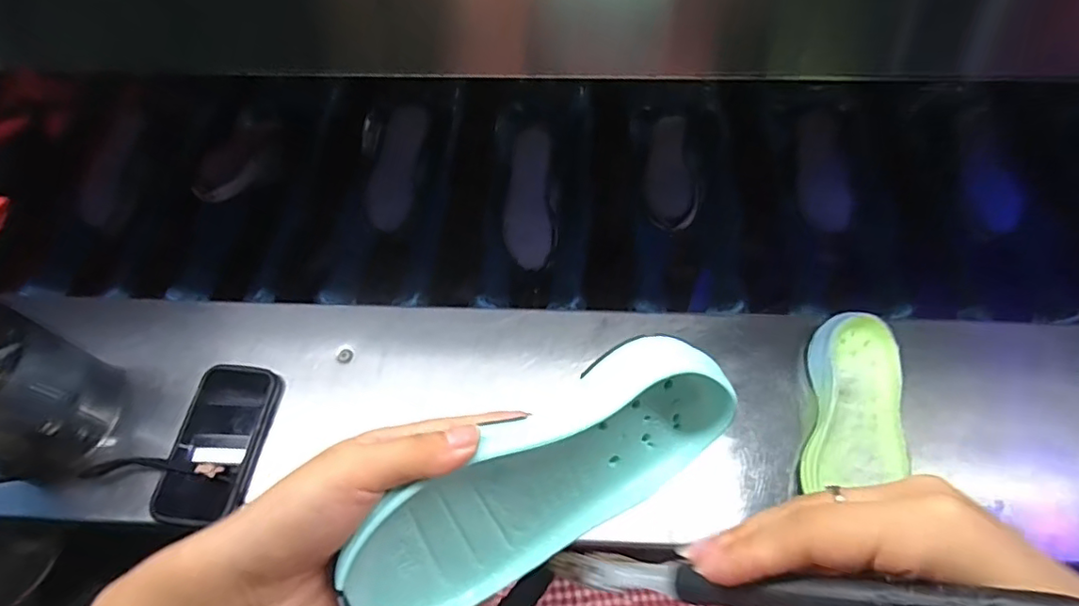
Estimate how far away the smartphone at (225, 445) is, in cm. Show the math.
Edge pixels: (251, 366), (185, 526)
True size parallel to the image plane ≈ 17.2 cm
Apparent size = √((251 - 185)² + (526 - 366)²) = 173 px
Focal length ≈ 570 px
Depth = focal length · true size / apparent size = 570 · 17.2 / 173 = 56.7 cm
